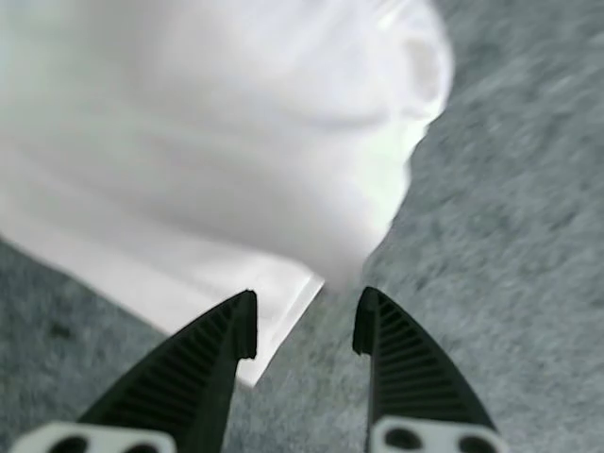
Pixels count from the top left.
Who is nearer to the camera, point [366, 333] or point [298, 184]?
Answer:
point [366, 333]
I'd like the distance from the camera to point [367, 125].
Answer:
about 14.4 cm
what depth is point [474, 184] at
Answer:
about 14.6 cm
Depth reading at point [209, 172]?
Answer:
about 14.8 cm
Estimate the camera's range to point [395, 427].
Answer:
about 7.6 cm
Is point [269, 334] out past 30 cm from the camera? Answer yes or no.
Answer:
no
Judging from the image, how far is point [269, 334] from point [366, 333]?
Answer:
about 5.5 cm
